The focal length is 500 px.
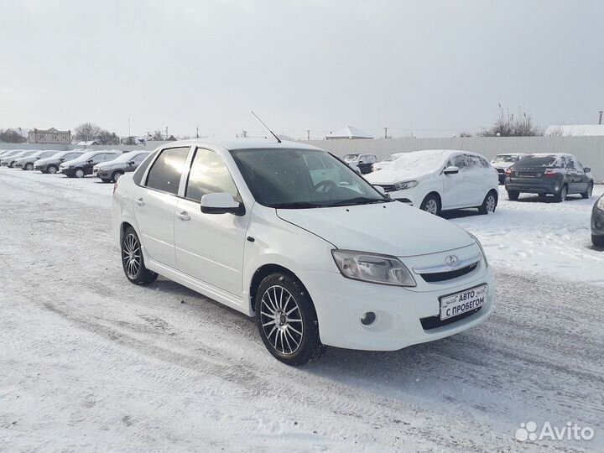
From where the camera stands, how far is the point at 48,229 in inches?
397

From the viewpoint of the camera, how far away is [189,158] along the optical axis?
5.17 metres

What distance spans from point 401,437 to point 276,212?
6.29ft

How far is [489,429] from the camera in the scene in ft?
10.1

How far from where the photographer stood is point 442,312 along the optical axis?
11.8 ft

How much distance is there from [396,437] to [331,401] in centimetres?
55

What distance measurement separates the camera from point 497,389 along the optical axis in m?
3.55

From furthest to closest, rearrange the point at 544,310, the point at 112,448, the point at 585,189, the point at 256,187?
the point at 585,189, the point at 544,310, the point at 256,187, the point at 112,448

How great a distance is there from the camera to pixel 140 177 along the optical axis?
589cm

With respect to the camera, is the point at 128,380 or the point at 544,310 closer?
the point at 128,380

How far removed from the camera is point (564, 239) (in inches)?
366

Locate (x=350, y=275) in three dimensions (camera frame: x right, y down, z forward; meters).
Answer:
(0.34, 0.34, 3.48)

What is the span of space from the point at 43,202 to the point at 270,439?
14492mm

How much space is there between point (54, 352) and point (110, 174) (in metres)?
20.5

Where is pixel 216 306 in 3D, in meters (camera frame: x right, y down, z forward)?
(-0.90, 0.85, 5.29)

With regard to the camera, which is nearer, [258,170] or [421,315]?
[421,315]

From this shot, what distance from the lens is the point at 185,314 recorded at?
505 cm

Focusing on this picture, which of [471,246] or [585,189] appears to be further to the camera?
[585,189]

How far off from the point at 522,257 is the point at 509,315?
10.0 ft

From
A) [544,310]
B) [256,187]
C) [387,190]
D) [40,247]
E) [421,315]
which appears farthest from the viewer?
[387,190]

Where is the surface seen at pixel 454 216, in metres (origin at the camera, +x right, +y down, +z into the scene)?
(3.86, -0.27, 12.67)

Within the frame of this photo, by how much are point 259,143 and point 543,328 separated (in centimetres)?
331

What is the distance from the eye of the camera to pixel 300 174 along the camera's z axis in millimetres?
4801
